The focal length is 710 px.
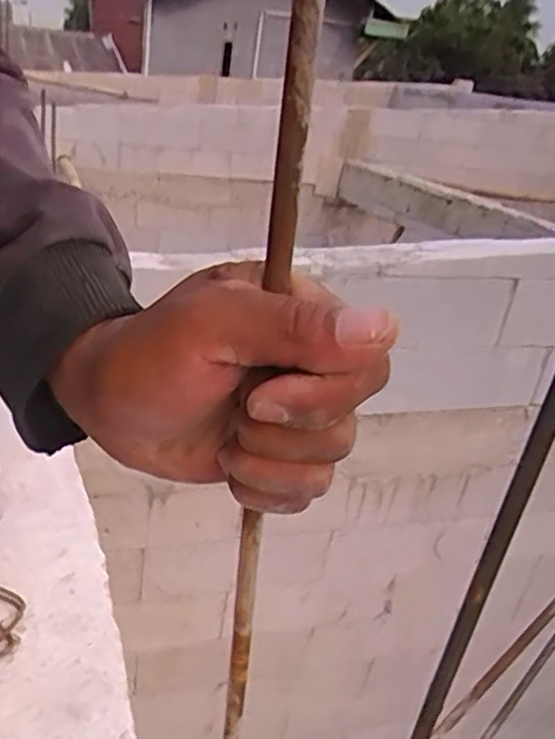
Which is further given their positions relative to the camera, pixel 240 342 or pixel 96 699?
pixel 96 699

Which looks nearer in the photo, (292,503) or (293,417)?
(293,417)

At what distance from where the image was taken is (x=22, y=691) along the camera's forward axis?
860mm

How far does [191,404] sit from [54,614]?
2.817 feet

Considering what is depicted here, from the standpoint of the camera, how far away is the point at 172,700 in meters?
2.404

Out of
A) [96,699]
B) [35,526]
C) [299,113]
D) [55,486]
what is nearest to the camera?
[299,113]

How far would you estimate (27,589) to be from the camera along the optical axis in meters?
0.998

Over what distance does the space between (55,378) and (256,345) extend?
9.0 cm

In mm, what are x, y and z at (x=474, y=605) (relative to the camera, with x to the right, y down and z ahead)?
(61, 75, 224)

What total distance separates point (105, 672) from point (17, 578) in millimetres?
232

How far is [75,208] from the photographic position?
0.290m

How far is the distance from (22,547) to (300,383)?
99.1 cm

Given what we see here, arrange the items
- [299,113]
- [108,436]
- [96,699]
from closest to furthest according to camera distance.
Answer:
[299,113], [108,436], [96,699]

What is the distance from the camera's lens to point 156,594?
203.5 cm

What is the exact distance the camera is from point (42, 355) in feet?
0.878

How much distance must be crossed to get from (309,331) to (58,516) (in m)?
1.058

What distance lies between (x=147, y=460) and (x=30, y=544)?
923mm

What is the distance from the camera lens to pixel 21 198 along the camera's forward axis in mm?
281

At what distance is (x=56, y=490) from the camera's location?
4.073 ft

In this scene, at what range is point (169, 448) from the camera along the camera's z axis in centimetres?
25.9

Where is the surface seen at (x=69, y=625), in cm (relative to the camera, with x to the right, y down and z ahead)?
(-29.2, 36.1, 94.9)

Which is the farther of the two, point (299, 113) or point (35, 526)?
point (35, 526)

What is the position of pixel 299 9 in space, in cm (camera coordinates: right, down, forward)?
(0.5, -9.8, 20.8)
